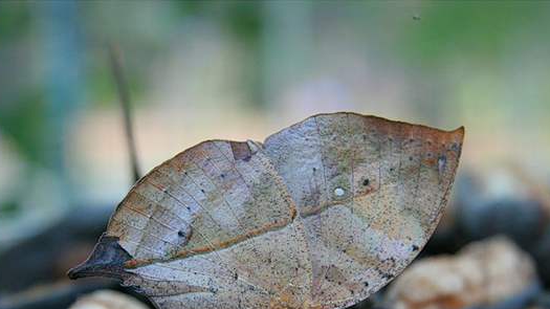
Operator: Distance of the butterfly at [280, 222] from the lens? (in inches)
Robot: 7.6 inches
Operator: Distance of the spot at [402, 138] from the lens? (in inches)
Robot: 7.5 inches
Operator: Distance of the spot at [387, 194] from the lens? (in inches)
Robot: 7.6 inches
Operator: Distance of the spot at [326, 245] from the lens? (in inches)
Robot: 7.7 inches
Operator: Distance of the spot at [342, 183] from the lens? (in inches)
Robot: 7.6 inches
